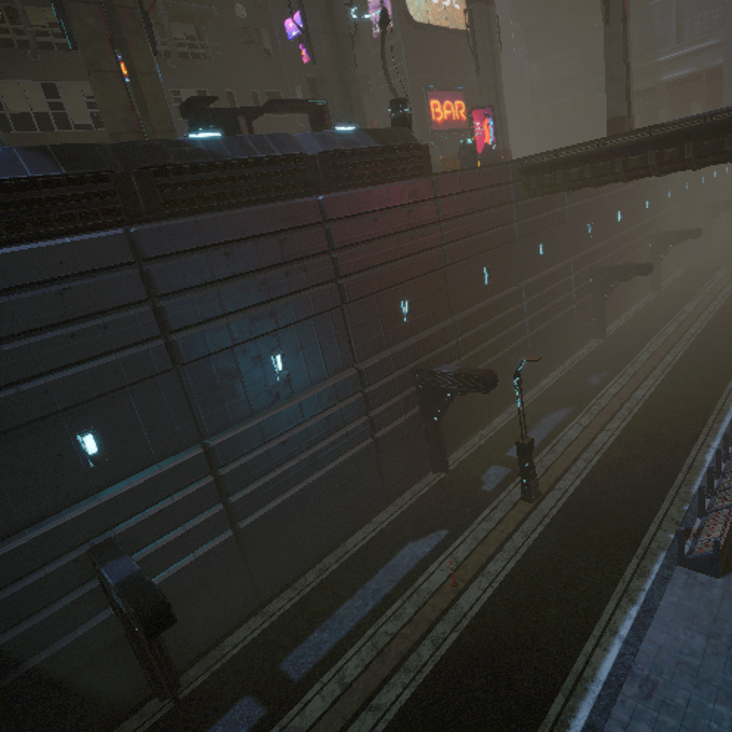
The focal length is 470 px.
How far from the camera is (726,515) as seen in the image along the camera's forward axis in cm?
1289

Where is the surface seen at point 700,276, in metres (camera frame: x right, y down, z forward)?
(29.62, -7.91, 40.28)

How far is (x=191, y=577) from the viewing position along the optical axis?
1354 centimetres

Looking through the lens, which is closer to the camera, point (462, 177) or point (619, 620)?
point (619, 620)

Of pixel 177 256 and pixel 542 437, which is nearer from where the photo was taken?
pixel 177 256

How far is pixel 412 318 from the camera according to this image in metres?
19.2

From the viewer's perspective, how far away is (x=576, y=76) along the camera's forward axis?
51.9 meters

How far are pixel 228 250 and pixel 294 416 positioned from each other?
551 centimetres

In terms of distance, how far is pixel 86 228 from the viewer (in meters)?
11.5

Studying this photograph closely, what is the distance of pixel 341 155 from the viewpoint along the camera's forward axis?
1667 cm

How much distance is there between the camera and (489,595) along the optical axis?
45.0ft

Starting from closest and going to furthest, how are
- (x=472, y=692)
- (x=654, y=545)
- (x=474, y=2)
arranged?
(x=472, y=692)
(x=654, y=545)
(x=474, y=2)

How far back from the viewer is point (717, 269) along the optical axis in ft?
135

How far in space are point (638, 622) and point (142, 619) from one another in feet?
38.2

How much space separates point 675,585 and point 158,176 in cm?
1775

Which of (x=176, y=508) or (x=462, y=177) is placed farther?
(x=462, y=177)

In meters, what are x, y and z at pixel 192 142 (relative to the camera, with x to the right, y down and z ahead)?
(-4.86, -6.33, 13.57)

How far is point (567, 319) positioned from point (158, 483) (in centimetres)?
2452

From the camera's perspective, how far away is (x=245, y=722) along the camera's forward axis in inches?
468

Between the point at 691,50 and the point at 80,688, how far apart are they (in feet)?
173

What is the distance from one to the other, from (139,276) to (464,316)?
1369 cm

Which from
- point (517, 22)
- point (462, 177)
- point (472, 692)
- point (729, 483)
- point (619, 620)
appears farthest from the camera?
point (517, 22)

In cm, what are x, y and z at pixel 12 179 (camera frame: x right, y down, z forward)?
(-767, -408, 1066)
